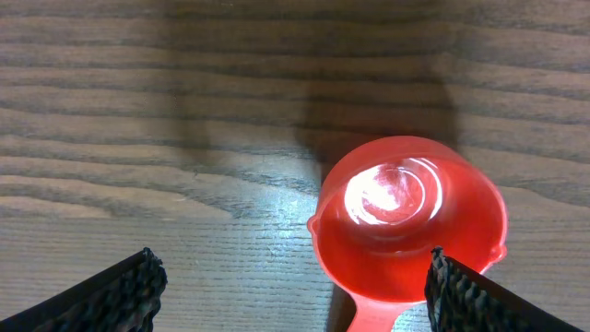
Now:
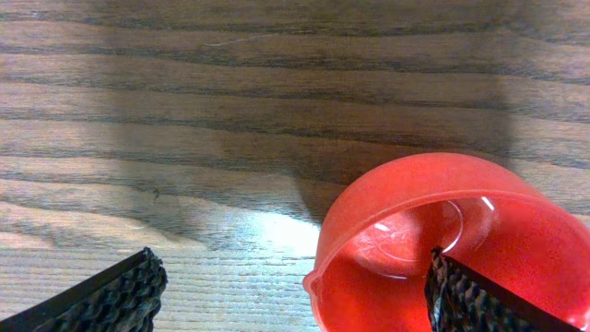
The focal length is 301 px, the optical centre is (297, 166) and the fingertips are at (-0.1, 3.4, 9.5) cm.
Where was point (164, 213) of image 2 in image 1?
[200, 188]
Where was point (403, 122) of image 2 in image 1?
[379, 118]
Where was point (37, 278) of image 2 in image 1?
[96, 242]
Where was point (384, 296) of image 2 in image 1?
[371, 252]
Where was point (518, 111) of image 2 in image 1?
[461, 110]
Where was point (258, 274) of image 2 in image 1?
[272, 237]
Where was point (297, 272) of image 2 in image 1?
[302, 235]
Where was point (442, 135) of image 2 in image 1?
[407, 127]
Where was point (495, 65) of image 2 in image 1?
[443, 78]
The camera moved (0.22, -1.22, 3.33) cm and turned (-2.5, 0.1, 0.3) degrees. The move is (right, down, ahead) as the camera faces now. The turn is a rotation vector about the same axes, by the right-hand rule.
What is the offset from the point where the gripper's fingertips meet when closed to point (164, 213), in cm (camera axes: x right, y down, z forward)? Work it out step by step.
In image 1: (200, 188)
Lens distortion: small
With the camera's turn undone = (200, 188) rotated by (2.5, -0.1, -0.3) degrees = (200, 175)
Parallax in y = 175 - 213 = -38 px
Pixels from centre = 175 - 166 = 9 px
Depth = (focal length * move down - pixels from centre * move ahead) / parallax = (301 * (-1.22) - 9 * 3.33) / (-38) = (-367.22 - 29.97) / (-38) = -397.19 / (-38) = 10.5 cm
Right of the camera = (x - centre x) * depth / focal length = (164 - 297) * 10.5 / 301 = -4.6 cm
Down from the camera = (y - centre y) * depth / focal length = (213 - 166) * 10.5 / 301 = 1.6 cm
From the fingertips = (right, down, depth) - fingertips = (-4.6, 1.6, 10.5) - (-0.1, 3.4, 9.5) = (-4.5, -1.8, 1.0) cm
Is that point where the fingertips would close? no
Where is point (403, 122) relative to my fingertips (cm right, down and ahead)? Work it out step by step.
In image 1: (379, 118)
Lens distortion: small
With the camera's turn undone = (379, 118) rotated by (2.5, -0.1, -0.3) degrees = (379, 104)
Parallax in x = 379 - 403 = -24 px
Pixels from centre = 379 - 297 = 82 px
Depth = (focal length * move right - pixels from centre * move ahead) / parallax = (301 * 0.22 - 82 * 3.33) / (-24) = (66.22 - 273.06) / (-24) = -206.84 / (-24) = 8.6 cm
Right of the camera = (x - centre x) * depth / focal length = (403 - 297) * 8.6 / 301 = 3.0 cm
Down from the camera = (y - centre y) * depth / focal length = (122 - 166) * 8.6 / 301 = -1.3 cm
From the fingertips = (right, down, depth) - fingertips = (3.0, -1.3, 8.6) - (-0.1, 3.4, 9.5) = (3.1, -4.7, -0.9) cm
Is that point where the fingertips would close? no
